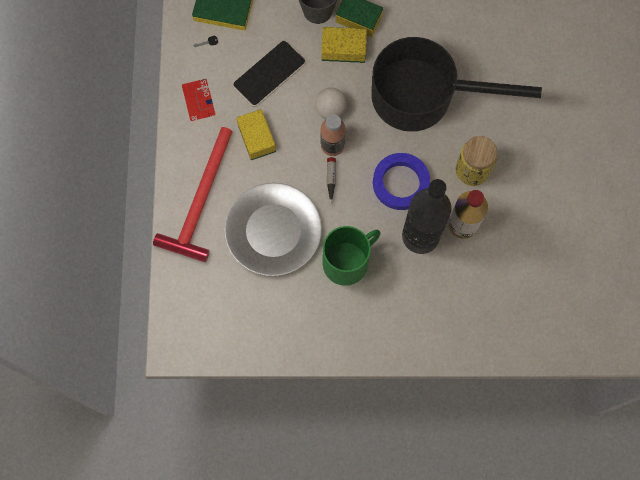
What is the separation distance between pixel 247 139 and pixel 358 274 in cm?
36.3

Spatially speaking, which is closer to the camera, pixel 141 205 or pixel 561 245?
pixel 561 245

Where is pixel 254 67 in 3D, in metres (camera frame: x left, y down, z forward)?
(0.137, -0.362, 2.098)

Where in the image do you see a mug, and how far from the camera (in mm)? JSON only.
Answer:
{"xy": [347, 254], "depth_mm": 1992}

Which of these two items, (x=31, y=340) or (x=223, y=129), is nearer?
(x=31, y=340)

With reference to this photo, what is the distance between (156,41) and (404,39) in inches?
40.72

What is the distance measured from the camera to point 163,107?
208.2cm

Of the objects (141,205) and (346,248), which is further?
(141,205)

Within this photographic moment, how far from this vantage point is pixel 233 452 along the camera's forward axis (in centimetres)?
251.5

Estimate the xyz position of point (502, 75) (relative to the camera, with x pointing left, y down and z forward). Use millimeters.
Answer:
(-383, -346, 2101)

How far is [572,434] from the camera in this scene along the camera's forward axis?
2.526 meters

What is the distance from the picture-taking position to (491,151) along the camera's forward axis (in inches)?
76.30

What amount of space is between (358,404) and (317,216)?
725mm

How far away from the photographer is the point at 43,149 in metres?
1.894

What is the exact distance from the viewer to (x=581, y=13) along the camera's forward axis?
2.140 meters

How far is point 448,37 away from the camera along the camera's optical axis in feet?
6.973

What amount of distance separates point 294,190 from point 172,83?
35.4 cm

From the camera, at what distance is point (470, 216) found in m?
1.880
